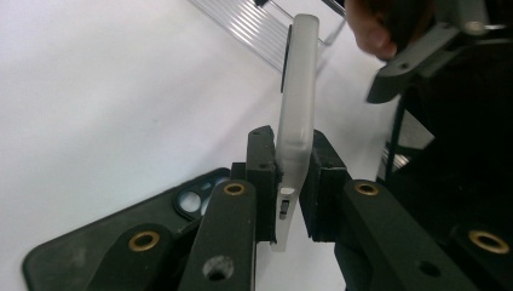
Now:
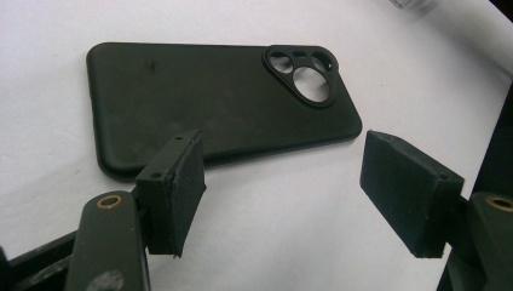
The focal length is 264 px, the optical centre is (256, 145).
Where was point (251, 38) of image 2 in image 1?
[162, 175]
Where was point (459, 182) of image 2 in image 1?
on the gripper
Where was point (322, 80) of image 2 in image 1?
hidden
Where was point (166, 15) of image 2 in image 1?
[83, 184]
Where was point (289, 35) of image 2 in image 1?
[196, 157]
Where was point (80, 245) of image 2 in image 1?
on the gripper
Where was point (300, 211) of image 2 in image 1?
out of view
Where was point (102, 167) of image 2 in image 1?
out of view
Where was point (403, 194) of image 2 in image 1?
on the gripper
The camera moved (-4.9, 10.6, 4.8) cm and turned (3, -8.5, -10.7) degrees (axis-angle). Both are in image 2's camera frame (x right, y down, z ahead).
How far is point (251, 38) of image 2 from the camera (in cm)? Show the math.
In image 1: (162, 175)
Lens distortion: small
With the camera's turn undone = (162, 175) rotated by (-3, 8.5, 10.7) degrees = (199, 174)
Disparity in y = 174 - 38 = 136 px
Pixels from centre = 174 - 145 = 29 px
Depth = (focal length * move down - pixels from centre * move ahead) / disparity = (264 * 10.6 - 29 * 4.8) / 136 = (2798.4 - 139.2) / 136 = 2659.2 / 136 = 19.6 cm
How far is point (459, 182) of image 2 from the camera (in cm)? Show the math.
In image 1: it moves with the camera, so can't triangulate
Depth: about 6.8 cm
